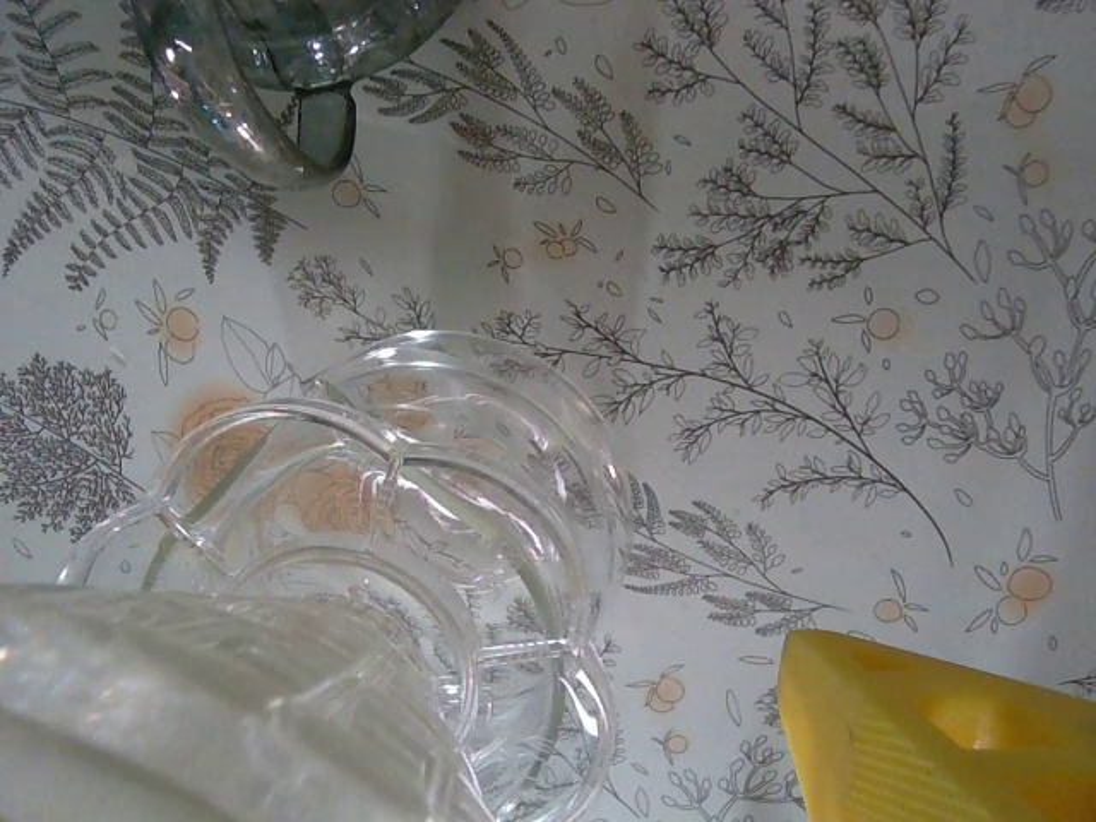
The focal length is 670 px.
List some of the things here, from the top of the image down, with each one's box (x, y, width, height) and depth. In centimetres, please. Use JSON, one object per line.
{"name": "green glass mug", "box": [130, 0, 331, 188], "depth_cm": 11.5}
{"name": "clear scalloped plastic container", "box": [58, 332, 572, 490], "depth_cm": 20.3}

